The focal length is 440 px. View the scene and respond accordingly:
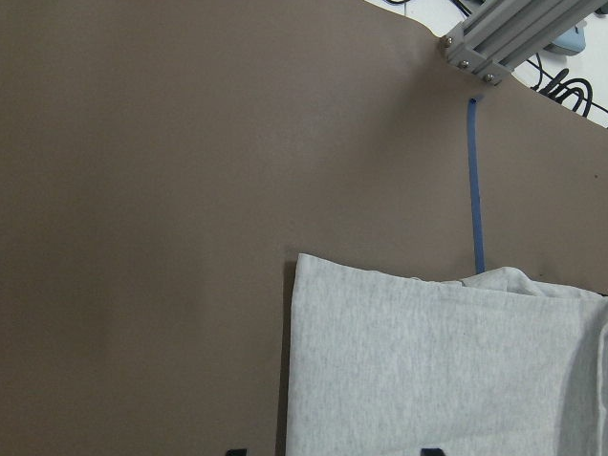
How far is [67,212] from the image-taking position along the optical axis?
0.235 meters

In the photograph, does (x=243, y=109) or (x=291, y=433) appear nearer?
(x=291, y=433)

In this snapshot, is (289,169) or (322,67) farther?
(322,67)

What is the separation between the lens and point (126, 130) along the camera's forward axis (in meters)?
0.264

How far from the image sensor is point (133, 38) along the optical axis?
11.25 inches

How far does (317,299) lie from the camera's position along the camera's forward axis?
28.4cm

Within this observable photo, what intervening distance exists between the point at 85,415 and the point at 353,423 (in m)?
0.149

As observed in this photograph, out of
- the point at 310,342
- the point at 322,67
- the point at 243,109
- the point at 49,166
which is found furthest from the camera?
the point at 322,67

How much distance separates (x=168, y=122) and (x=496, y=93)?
1.095 feet

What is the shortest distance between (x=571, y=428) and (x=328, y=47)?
36.1 cm

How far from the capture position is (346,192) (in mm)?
324

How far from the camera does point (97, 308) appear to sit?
0.745ft

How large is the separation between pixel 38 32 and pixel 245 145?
0.136m

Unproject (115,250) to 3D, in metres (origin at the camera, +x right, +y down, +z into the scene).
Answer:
(-0.102, 0.012, 0.240)

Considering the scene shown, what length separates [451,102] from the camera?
1.352 feet

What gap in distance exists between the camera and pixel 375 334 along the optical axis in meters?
0.297

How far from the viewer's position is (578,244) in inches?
17.05

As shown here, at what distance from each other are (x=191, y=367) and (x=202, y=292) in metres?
0.041

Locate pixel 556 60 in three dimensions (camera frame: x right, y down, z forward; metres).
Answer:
(0.423, -0.280, 0.743)

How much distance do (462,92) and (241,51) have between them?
220 mm

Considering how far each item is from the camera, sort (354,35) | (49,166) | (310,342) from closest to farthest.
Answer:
(49,166) → (310,342) → (354,35)

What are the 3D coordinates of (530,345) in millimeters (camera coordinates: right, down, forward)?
(182, 95, 357)

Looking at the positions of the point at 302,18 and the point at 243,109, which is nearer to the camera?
the point at 243,109
